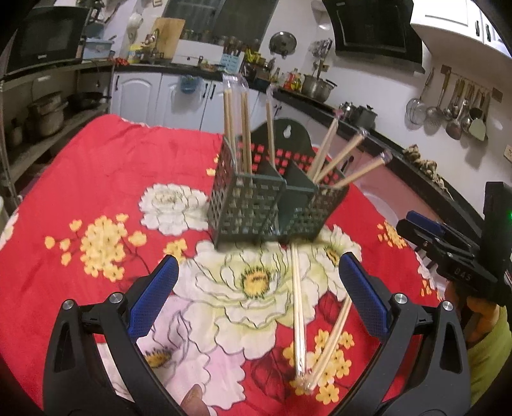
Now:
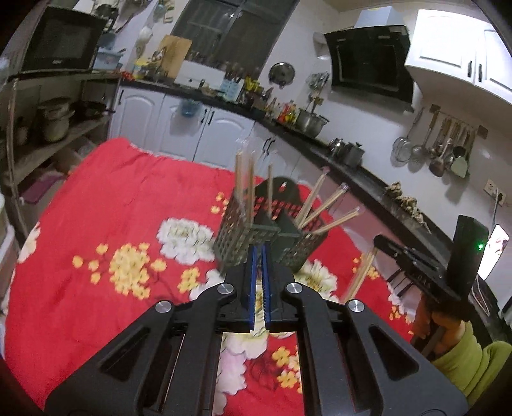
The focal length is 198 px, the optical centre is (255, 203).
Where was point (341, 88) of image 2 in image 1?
[346, 53]
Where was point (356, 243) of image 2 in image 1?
[378, 208]
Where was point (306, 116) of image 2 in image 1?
[312, 81]
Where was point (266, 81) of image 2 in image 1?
[267, 52]
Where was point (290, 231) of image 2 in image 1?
[302, 185]
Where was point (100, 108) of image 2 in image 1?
[96, 96]
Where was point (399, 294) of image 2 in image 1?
[428, 266]
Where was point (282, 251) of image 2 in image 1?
[292, 213]
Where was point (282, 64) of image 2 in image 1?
[282, 34]
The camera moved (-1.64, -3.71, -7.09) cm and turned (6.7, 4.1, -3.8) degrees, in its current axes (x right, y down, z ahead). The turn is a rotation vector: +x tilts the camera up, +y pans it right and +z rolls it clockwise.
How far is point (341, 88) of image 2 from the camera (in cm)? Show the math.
Match in image 1: (346, 53)
Lens distortion: too large to triangulate
Estimated depth ≈ 140.6 cm
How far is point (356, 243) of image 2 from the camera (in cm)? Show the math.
Match in image 1: (378, 208)
Lens distortion: too large to triangulate
Estimated depth ≈ 61.3 cm
